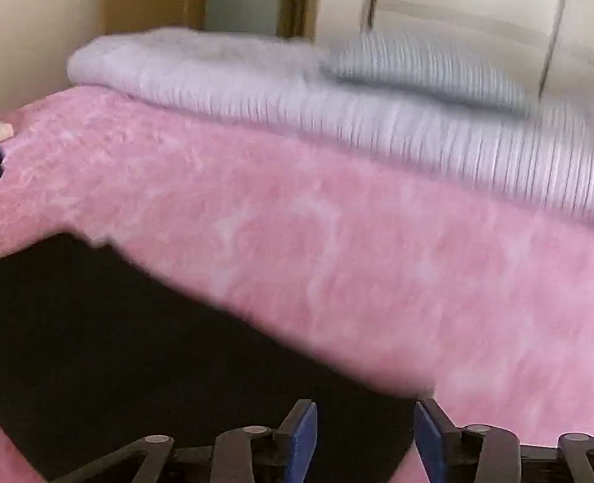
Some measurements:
Query: How far is the black garment near <122, 367> from the spot at <588, 321> (millimeters)? Roughly is fine.
Result: That's roughly 459 millimetres.
Query: How far is the spot at <18, 73> from the striped bedding near <481, 145> (millimeters)? Roughly is fine.
Result: That's roughly 1951 millimetres.
Query: How far is the spot at <328, 358> from the spot at <466, 150> (millimeters)? Roughly is fine.
Result: That's roughly 455 millimetres.
Query: How far is the spot at <173, 95> from the spot at <383, 105> (millimeters)? Roughly is fine.
Result: That's roughly 451 millimetres.
Query: distance from camera to the spot at <18, 73> (millimeters)? Roughly is fine.
Result: I'd say 1638 millimetres.
Query: Camera distance of the spot at <576, 396> (millimeters)? Roughly is fine.
Result: The spot at <576, 396> sits about 318 millimetres away.
